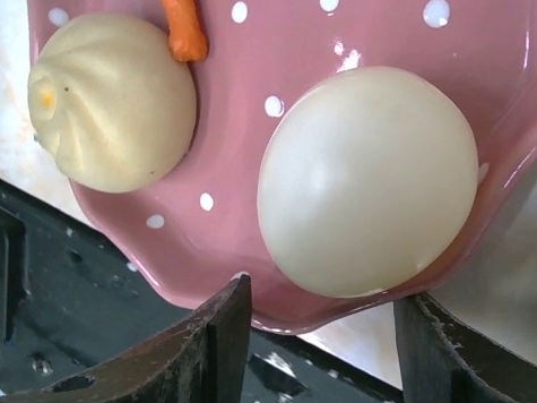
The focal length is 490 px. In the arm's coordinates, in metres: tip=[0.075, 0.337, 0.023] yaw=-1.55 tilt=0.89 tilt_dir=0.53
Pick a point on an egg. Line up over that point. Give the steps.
Egg: pixel (370, 160)
Going straight down, the gripper lands at: (323, 288)
Offset right in the image: about 0.031 m
Offset up in the image: about 0.038 m
Image right, in the arm's axes = (cos(yaw), sin(yaw)) = (cos(-1.55), sin(-1.55)) = (0.021, -1.000)
Image up, in the arm's axes = (-sin(yaw), cos(yaw)) = (1.000, 0.021)
Move = offset right * image right + offset up * image up = 0.031 * (0.021, -1.000) + 0.038 * (1.000, 0.021) = (0.039, -0.030) m
Target = tip + move = (0.075, 0.337) + (0.039, -0.030) = (0.114, 0.307) m
Distance to move = sqrt(0.039^2 + (-0.030)^2) = 0.049 m
Lined up already (within 0.02 m)? 0.049 >= 0.02, so no
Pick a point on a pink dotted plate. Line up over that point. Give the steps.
Pink dotted plate: pixel (474, 16)
Going straight down, the gripper lands at: (323, 288)
Offset right in the image: about 0.042 m
Offset up in the image: about 0.075 m
Image right, in the arm's axes = (cos(yaw), sin(yaw)) = (cos(-1.55), sin(-1.55)) = (0.021, -1.000)
Image up, in the arm's axes = (-sin(yaw), cos(yaw)) = (1.000, 0.021)
Move = offset right * image right + offset up * image up = 0.042 * (0.021, -1.000) + 0.075 * (1.000, 0.021) = (0.076, -0.040) m
Target = tip + move = (0.075, 0.337) + (0.076, -0.040) = (0.151, 0.297) m
Distance to move = sqrt(0.076^2 + (-0.040)^2) = 0.086 m
Lined up already (within 0.02 m)? 0.086 >= 0.02, so no
